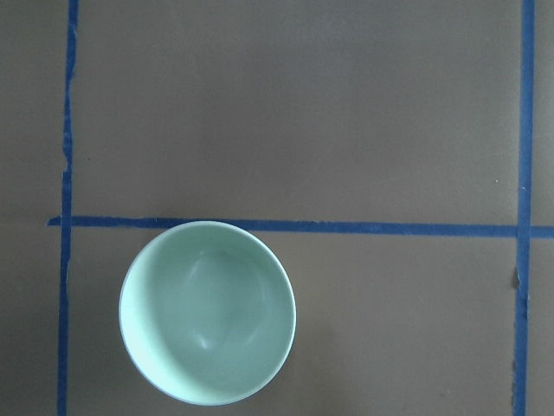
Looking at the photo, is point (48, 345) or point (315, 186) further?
point (48, 345)

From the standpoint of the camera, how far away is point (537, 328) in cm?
33.1

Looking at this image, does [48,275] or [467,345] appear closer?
[467,345]

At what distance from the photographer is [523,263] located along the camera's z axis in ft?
1.089

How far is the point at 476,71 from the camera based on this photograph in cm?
33.4

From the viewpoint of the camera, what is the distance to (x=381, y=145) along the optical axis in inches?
13.48

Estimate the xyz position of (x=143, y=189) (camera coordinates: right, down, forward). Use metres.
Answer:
(-0.123, -0.016, 0.364)

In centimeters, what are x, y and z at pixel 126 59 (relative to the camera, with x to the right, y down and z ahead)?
(-13.8, -13.4, 36.5)

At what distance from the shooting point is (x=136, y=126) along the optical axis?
364 millimetres

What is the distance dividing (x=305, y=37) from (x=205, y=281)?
0.752ft

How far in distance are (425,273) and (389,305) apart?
41 millimetres

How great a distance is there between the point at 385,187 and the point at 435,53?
0.120m

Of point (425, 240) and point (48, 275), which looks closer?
point (425, 240)

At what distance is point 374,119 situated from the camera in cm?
34.3

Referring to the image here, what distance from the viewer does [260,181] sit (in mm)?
353

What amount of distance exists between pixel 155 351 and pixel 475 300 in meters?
0.268

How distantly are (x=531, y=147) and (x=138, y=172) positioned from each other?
33.9 cm

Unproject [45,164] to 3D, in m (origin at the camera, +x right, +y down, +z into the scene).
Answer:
(-0.217, -0.040, 0.373)

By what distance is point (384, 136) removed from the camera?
342 millimetres

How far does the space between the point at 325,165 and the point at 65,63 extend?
0.847ft

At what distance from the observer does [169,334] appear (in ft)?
1.125
